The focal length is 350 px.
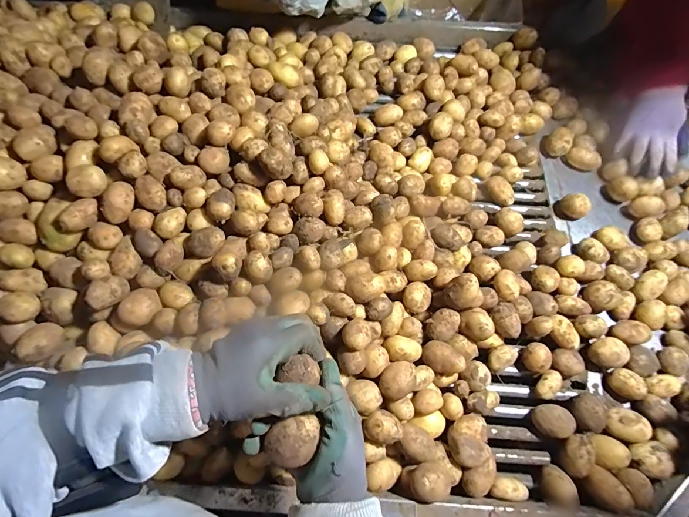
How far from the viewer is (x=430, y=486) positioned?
43.5 cm

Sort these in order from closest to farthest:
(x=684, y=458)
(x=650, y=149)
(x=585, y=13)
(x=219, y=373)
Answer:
1. (x=219, y=373)
2. (x=684, y=458)
3. (x=650, y=149)
4. (x=585, y=13)

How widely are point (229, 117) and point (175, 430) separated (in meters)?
0.47

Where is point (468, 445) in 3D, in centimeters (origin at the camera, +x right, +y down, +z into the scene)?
(16.3, 24.6, 46.7)

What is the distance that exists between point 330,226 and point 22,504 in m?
0.45

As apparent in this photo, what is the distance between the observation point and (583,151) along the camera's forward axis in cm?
70.4

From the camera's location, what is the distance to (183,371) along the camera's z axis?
322 mm

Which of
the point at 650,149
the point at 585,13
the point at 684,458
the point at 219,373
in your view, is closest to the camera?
the point at 219,373

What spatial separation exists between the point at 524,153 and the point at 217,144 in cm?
57.5

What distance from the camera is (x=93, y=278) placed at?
496 mm

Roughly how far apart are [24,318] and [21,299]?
28mm

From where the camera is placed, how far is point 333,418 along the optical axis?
331mm

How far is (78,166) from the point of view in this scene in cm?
53.2

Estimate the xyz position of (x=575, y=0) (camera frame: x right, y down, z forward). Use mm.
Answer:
(656, -732, 1006)

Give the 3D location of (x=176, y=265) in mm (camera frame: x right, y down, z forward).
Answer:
(-243, 11, 514)

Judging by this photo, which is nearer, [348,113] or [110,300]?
[110,300]

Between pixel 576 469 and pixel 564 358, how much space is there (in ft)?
0.49

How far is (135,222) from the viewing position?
0.53m

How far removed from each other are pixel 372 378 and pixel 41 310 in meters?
0.49

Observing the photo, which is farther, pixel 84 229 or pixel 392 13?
pixel 392 13

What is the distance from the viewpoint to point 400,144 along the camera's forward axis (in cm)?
71.1

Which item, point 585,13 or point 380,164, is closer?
point 380,164

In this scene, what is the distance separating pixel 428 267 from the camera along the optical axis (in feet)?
1.84
